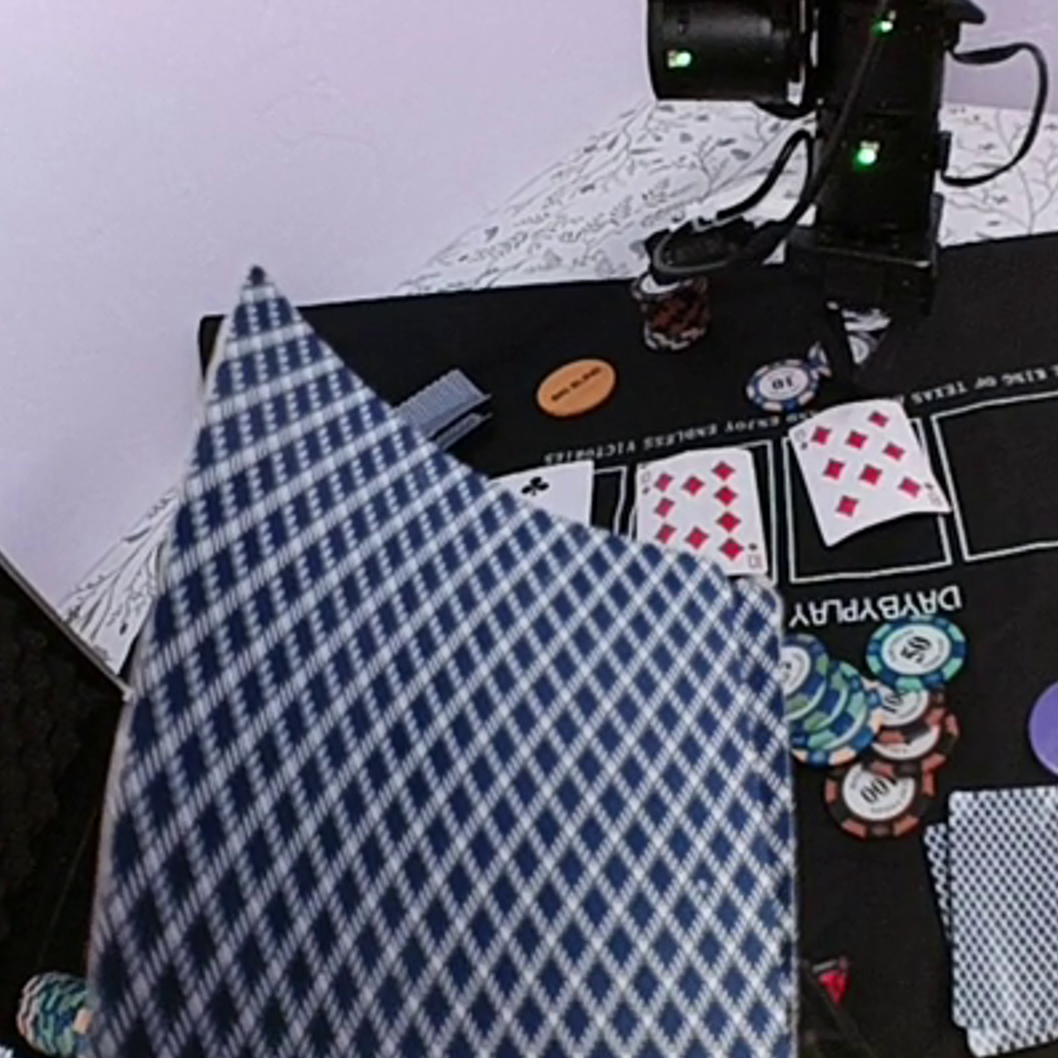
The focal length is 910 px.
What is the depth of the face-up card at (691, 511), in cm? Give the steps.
Actual size ~ 6.0 cm
Edges: (638, 511), (760, 511)
Apparent size = 760 - 638 = 122 px
Depth = focal length * actual size / apparent size = 910 * 6.0 / 122 = 44.8 cm
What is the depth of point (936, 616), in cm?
34.8
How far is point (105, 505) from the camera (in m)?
0.598
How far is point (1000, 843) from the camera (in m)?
0.278
